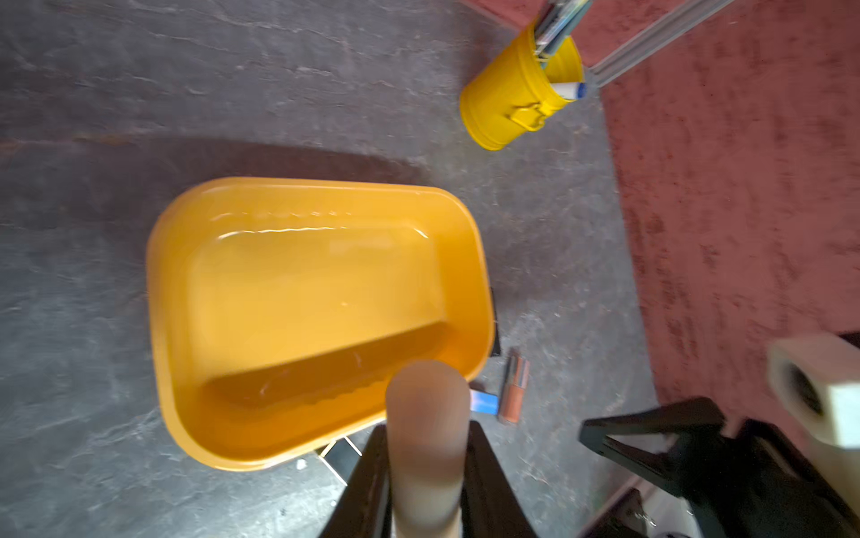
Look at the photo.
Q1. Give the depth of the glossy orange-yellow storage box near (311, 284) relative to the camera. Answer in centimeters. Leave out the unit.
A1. 26.1

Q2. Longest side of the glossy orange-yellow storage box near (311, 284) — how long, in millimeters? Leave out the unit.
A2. 244

